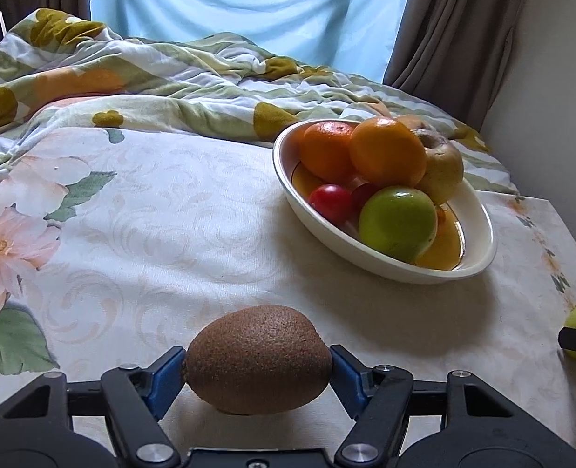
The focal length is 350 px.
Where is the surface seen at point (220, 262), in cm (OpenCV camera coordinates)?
(-4.1, 1.8, 21.1)

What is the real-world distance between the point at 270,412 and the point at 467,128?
48.43 inches

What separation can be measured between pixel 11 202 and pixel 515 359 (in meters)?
0.403

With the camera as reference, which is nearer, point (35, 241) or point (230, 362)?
point (230, 362)

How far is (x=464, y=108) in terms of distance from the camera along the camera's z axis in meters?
1.293

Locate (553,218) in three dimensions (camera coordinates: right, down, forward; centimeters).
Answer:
(37.0, -3.5, 38.0)

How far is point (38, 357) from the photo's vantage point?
138mm

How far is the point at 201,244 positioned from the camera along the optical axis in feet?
0.719

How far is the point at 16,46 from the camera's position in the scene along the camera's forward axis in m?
0.655

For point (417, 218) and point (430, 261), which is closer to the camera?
point (417, 218)

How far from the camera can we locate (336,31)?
50.50 inches

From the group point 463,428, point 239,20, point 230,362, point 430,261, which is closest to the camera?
point 463,428

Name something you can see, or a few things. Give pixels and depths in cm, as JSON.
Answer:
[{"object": "kiwi", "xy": [257, 360], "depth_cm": 11.3}, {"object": "flowered tablecloth", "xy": [165, 227], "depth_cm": 22.3}]

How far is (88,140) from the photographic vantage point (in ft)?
0.925

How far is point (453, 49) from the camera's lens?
114.7 centimetres

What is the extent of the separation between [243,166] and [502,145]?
121.9cm

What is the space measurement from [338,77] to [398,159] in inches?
37.33

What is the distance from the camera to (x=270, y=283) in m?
0.208
